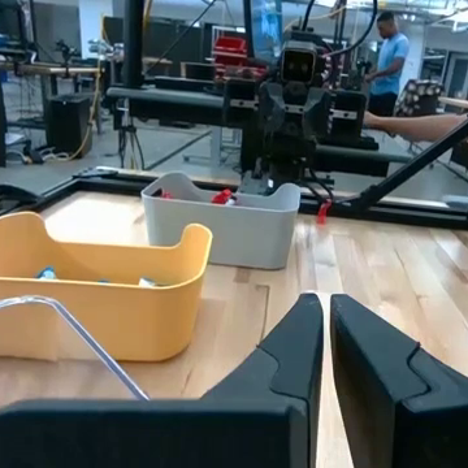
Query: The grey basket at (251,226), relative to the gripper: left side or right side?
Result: left
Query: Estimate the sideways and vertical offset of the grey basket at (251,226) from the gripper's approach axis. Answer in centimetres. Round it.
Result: left: 6 cm, then down: 10 cm
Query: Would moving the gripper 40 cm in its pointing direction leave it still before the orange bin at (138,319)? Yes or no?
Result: no
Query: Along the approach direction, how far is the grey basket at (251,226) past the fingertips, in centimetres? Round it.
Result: 38 cm
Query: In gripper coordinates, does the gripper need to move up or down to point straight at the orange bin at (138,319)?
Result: down
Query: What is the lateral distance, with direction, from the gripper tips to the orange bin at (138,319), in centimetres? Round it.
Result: left: 12 cm
